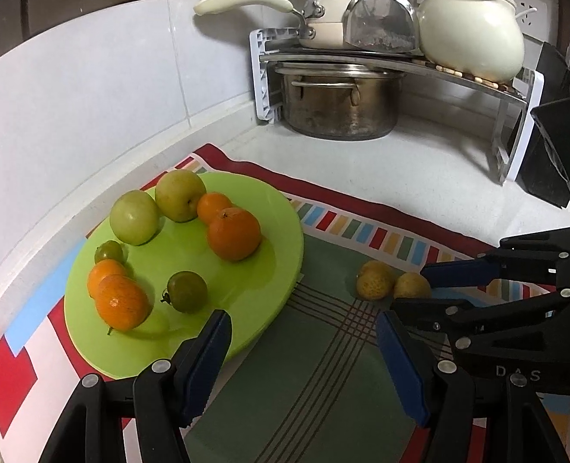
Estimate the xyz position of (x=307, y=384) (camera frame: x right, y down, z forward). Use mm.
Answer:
(12, 88, 135)

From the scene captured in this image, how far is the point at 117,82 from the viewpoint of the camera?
0.221 metres

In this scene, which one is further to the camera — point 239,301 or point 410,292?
point 239,301

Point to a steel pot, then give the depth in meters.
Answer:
(341, 100), 0.318 meters

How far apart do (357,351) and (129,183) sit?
294 millimetres

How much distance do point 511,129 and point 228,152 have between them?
51.6cm

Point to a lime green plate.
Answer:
[259,212]

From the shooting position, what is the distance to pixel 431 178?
285mm

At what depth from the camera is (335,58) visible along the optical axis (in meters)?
0.287

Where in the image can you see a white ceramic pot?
(471,35)

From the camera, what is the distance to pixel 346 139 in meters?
0.362

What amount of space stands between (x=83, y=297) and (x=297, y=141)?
0.333 meters

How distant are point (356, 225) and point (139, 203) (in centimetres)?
19.6

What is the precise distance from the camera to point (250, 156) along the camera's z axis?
34.9cm

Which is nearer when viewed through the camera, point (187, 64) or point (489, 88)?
point (489, 88)

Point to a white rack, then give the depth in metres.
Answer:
(264, 83), 0.379 metres

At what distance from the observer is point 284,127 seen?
419 millimetres

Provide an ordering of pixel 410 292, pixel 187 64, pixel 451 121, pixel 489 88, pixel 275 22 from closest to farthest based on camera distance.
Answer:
pixel 410 292 < pixel 489 88 < pixel 187 64 < pixel 275 22 < pixel 451 121

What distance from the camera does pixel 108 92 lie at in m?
0.218

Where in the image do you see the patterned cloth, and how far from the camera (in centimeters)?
[307, 406], 12.5 centimeters

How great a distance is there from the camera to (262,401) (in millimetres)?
129

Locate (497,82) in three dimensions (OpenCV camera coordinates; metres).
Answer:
(0.257, -0.193, 0.210)
